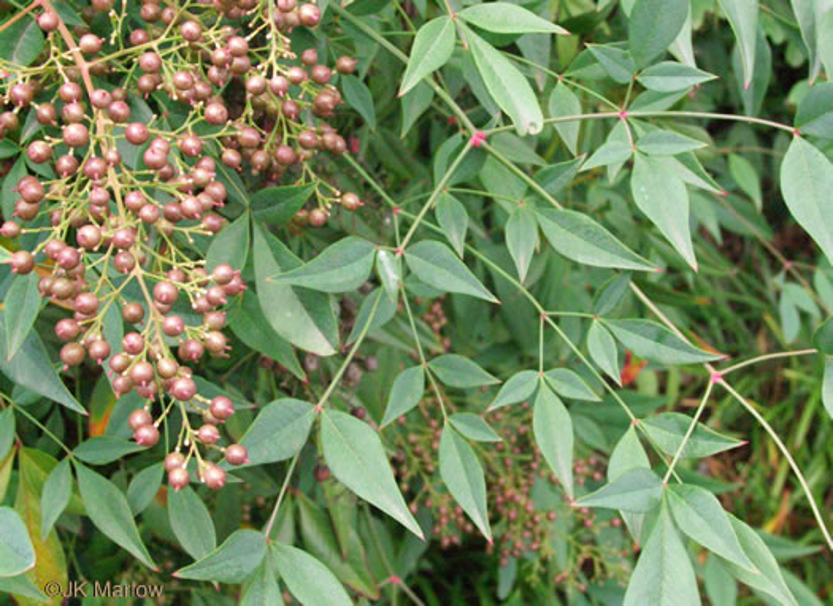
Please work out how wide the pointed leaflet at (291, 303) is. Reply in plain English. Best guess: 1.8 cm.
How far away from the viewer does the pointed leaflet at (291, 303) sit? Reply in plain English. Somewhere near 39.8 cm.
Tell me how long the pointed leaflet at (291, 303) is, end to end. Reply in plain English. 4.5 cm.
